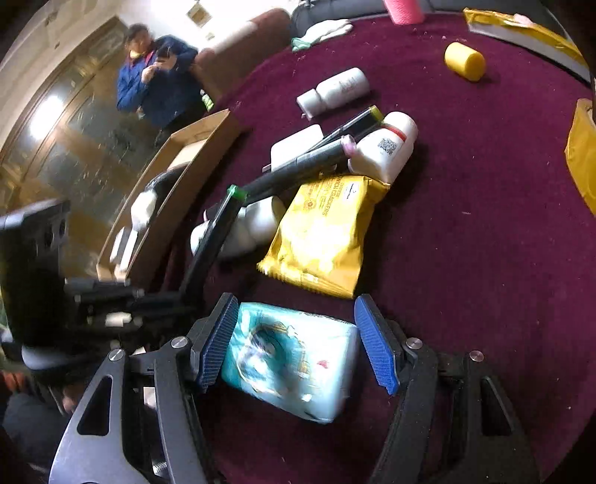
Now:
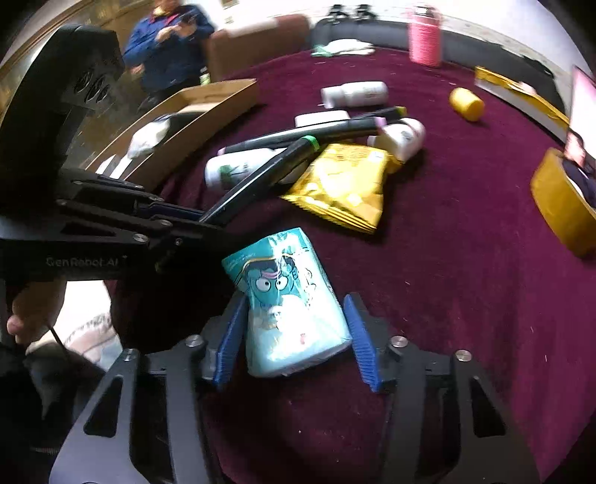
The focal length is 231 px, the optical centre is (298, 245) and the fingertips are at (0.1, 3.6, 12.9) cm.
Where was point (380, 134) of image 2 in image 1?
[352, 156]
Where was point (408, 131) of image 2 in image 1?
[388, 139]
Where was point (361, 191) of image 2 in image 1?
[333, 251]
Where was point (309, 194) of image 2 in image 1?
[283, 260]
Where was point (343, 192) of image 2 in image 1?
[313, 258]
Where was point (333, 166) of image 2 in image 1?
[301, 221]
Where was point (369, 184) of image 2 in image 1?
[343, 237]
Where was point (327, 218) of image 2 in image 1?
[304, 287]
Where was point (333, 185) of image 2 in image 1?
[303, 248]
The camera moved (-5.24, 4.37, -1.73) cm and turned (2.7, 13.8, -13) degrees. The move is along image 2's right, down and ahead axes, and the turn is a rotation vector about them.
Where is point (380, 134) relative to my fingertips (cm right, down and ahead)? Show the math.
Same point in image 1: (352, 156)
Lens distortion: too large to triangulate
Depth ≈ 15.4 cm
Right of the camera ≈ 6.3 cm
Down from the camera ≈ -8.5 cm
From the fingertips = (right, down, depth) − fingertips = (6.3, -8.5, 15.4) − (0.1, 3.6, 12.9) = (6.2, -12.1, 2.5) cm
If I closed now, would that point be between the fingertips? no
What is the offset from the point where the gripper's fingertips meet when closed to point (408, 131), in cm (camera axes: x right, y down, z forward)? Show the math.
Same point in image 1: (388, 139)
Lens distortion: too large to triangulate
Depth ≈ 15.9 cm
Right of the camera ≈ 9.1 cm
Down from the camera ≈ -9.4 cm
From the fingertips = (right, down, depth) − fingertips = (9.1, -9.4, 15.9) − (0.1, 3.6, 12.9) = (9.0, -13.0, 3.0) cm
If I closed now, would that point be between the fingertips? no
